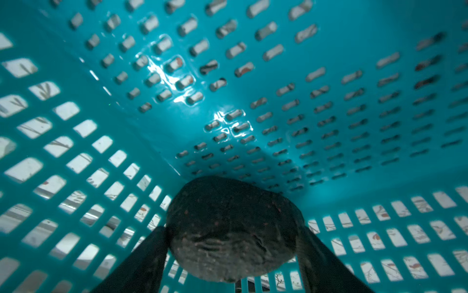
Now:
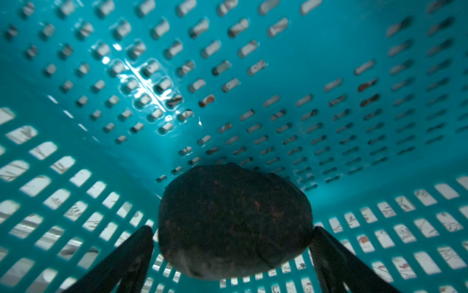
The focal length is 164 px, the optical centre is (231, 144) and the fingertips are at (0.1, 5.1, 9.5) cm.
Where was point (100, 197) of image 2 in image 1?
[121, 167]
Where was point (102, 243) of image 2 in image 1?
[123, 213]
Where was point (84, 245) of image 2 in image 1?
[106, 213]
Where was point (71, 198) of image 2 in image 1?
[93, 164]
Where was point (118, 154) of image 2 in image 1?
[141, 123]
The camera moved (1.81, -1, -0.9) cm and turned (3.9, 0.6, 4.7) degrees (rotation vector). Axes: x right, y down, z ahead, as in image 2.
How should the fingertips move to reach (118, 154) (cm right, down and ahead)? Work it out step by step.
Match in image 1: (141, 123)
Lens distortion: small
Corrected for the turn = (141, 123) rotated by (-3.9, -0.6, -4.7) degrees = (138, 142)
Parallax in x = 138 − 118 = 20 px
Pixels from centre = 138 − 231 = -93 px
Depth = (focal length × move right − pixels from centre × move ahead) ÷ parallax = (164 × 1.81 − (-93) × (-0.9)) ÷ 20 = (296.84 − 83.7) ÷ 20 = 213.14 ÷ 20 = 10.7 cm
Right of the camera = (x − centre x) × depth ÷ focal length = (118 − 231) × 10.7 ÷ 164 = -7.4 cm
Down from the camera = (y − centre y) × depth ÷ focal length = (154 − 144) × 10.7 ÷ 164 = 0.7 cm
Offset = (right, down, depth) − fingertips = (-7.4, 0.7, 10.7) − (0.1, 5.1, 9.5) = (-7.5, -4.4, 1.2) cm
Between the fingers? no
